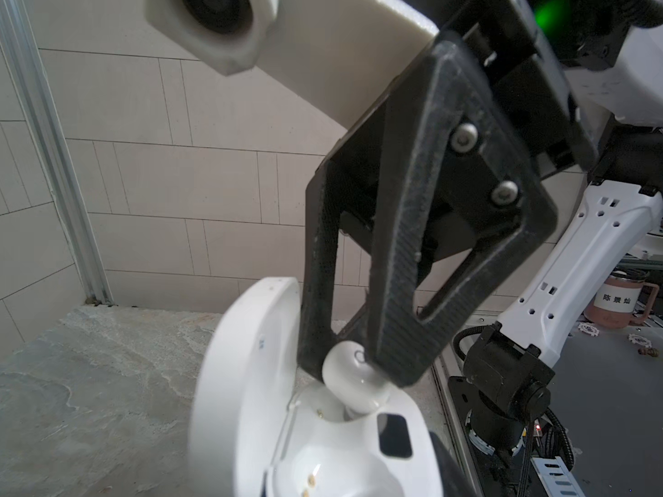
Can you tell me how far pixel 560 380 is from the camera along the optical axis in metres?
0.476

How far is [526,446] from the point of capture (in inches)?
13.76

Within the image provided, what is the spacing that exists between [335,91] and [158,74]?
59.4 cm

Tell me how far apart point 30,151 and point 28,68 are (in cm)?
12.9

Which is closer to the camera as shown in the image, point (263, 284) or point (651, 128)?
point (263, 284)

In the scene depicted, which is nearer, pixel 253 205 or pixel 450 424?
pixel 450 424

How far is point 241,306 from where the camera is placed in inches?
2.78

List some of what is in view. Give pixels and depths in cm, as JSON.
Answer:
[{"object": "smooth white earbud", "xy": [350, 370], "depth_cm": 7.9}]

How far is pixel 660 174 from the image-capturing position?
11.02 inches

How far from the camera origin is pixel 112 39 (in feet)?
1.849

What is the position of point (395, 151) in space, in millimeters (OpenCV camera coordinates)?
(17, -23, 79)

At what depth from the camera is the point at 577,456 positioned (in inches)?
14.04

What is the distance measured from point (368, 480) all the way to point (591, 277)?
1.156ft

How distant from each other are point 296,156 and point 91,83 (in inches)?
14.51

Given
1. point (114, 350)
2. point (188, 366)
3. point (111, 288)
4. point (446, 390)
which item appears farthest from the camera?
point (111, 288)

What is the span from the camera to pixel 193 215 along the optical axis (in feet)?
2.170

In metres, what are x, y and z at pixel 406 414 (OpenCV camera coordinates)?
(0.020, 0.041, 0.077)

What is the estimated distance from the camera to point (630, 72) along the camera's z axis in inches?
8.26
